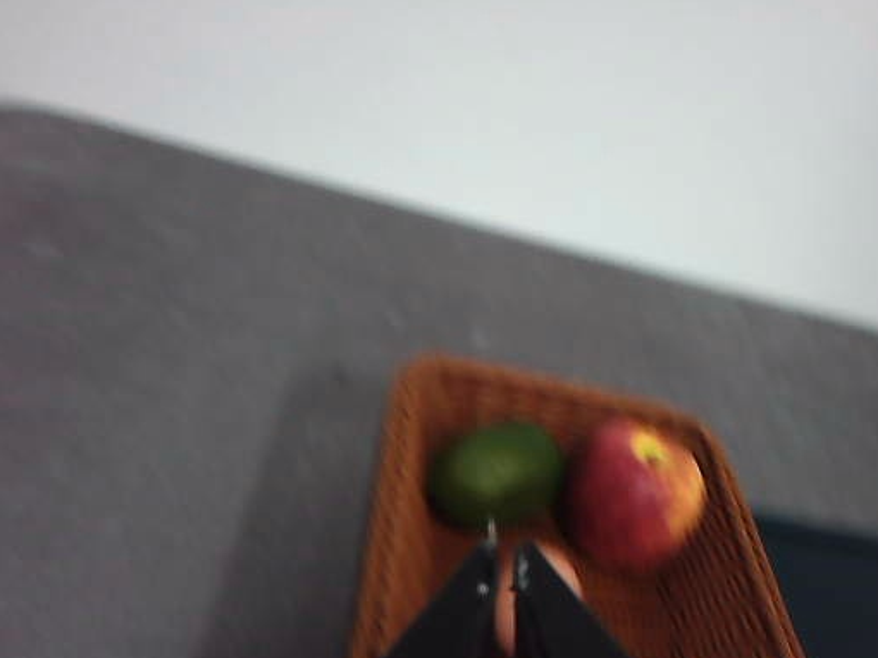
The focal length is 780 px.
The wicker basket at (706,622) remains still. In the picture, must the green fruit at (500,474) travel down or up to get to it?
Down.
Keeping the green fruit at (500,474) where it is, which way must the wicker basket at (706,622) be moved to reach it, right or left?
Left.
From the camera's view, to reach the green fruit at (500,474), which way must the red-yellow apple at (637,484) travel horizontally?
Left.
